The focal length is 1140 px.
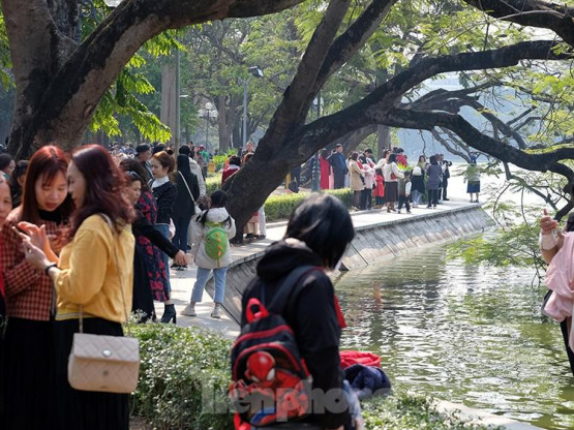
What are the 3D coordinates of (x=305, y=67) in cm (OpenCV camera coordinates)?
(27, -212, 1637)

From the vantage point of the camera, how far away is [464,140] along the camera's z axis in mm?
16048

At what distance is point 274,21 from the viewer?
4482cm

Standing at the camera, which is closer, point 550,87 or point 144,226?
point 144,226

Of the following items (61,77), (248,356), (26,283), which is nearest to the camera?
(248,356)

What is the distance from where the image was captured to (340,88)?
38240 mm

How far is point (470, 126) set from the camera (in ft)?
52.3

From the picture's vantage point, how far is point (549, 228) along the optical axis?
6.39 metres

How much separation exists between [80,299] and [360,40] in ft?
39.5

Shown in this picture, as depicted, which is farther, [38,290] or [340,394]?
[38,290]

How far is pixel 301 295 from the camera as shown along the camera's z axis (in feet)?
12.3

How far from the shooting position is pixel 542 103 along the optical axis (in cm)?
2821

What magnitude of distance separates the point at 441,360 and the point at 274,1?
466cm

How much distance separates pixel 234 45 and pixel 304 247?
159 ft

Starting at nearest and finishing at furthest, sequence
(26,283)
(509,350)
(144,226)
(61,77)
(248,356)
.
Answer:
(248,356) < (26,283) < (144,226) < (61,77) < (509,350)

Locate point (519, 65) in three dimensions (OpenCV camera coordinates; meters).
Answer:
(4.36, -2.80, 21.30)

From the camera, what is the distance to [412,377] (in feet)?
38.9

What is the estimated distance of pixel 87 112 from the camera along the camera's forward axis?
10.8 metres

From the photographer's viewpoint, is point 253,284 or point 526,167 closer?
point 253,284

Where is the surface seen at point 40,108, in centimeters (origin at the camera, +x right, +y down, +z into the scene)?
(-234, -102, 1083)

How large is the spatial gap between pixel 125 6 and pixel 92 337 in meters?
6.34

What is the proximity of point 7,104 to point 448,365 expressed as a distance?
48.2 meters

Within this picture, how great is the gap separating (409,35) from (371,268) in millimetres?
7611
